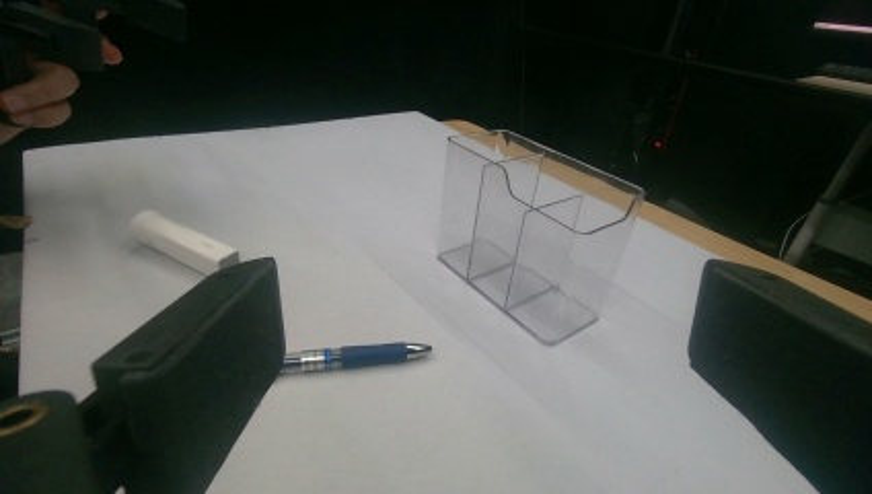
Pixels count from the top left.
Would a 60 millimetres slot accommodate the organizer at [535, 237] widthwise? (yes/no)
No.
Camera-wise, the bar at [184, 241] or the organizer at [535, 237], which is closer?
The organizer.
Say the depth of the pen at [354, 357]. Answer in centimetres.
Approx. 25.4 centimetres.
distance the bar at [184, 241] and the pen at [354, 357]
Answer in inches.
Approx. 6.3 inches.
